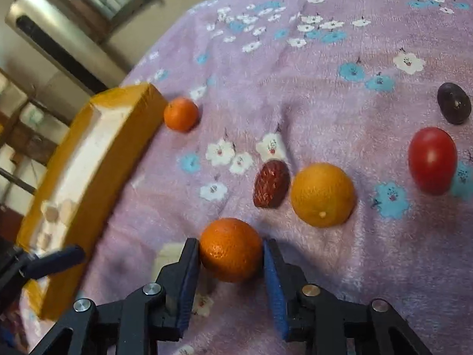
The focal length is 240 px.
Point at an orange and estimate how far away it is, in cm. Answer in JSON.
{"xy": [229, 244], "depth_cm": 10.8}
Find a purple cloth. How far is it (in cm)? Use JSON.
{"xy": [314, 64], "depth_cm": 17.6}
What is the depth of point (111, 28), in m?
1.410
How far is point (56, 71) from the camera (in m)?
1.420
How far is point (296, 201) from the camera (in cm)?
10.8
